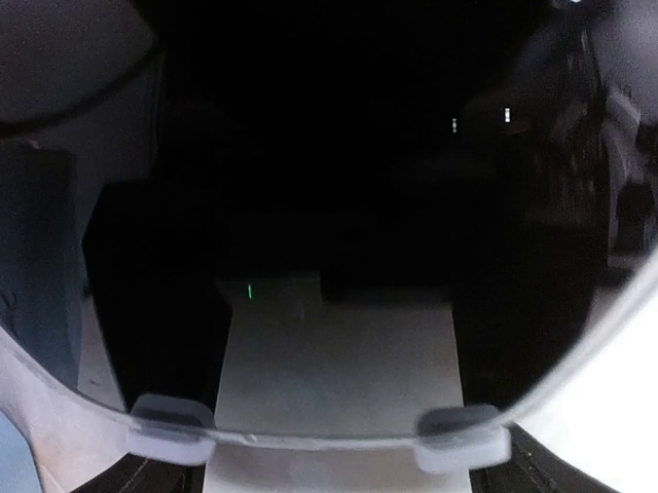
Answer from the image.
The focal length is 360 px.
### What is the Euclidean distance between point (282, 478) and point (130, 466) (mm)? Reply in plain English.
Best guess: 52 mm.

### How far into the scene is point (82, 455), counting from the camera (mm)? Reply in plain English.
Close to 98 mm.

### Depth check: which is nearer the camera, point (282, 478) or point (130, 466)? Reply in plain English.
Point (130, 466).

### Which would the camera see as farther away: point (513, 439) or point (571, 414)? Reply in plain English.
Point (571, 414), it's more distant.

